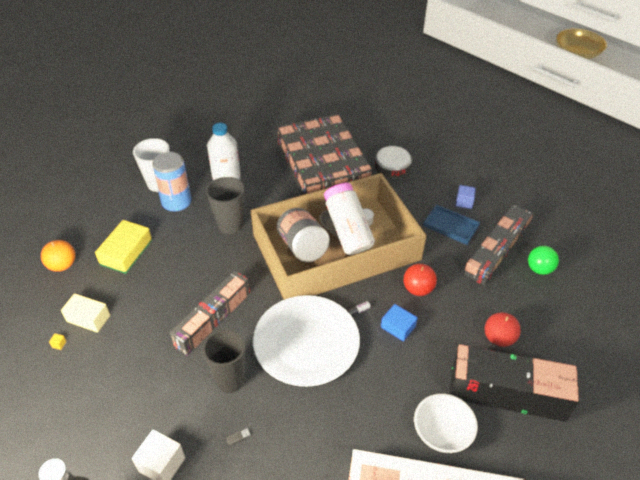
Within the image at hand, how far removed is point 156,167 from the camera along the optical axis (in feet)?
4.30

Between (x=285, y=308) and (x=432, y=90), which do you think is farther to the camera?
(x=432, y=90)

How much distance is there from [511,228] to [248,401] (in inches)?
25.58

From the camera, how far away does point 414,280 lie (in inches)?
47.47

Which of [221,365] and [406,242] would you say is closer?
[221,365]

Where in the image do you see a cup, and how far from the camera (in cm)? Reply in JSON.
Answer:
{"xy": [227, 210], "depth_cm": 128.4}

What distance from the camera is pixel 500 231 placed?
51.53 inches

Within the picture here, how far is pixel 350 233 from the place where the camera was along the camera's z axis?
120.6cm

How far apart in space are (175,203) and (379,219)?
17.71 inches

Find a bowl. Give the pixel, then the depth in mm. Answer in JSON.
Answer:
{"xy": [445, 423], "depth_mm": 1057}

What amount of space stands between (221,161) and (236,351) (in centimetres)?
47.8

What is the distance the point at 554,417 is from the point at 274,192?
750 millimetres

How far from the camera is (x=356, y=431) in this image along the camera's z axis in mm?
1051

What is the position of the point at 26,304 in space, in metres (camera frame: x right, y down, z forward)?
(-0.573, 0.126, 1.222)

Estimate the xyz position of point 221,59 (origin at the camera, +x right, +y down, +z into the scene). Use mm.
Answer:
(-285, -522, 1809)

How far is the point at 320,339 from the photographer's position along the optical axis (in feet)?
3.83

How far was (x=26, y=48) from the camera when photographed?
72.53 inches

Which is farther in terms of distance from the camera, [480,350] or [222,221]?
[222,221]

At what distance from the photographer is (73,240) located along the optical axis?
1.33 metres
